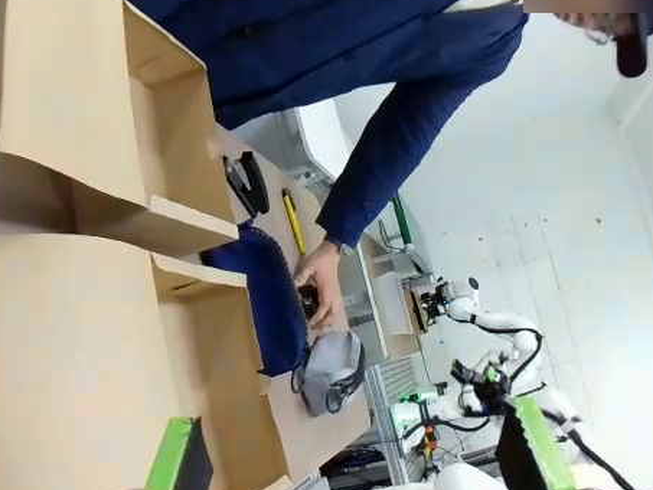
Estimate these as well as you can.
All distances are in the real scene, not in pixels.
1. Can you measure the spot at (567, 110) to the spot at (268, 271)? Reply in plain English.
The spot at (567, 110) and the spot at (268, 271) sit about 361.8 centimeters from each other.
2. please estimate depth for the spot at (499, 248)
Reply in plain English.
From the lens, the spot at (499, 248) is about 362.5 centimeters away.
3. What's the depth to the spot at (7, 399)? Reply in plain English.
The camera is separated from the spot at (7, 399) by 25.1 centimeters.
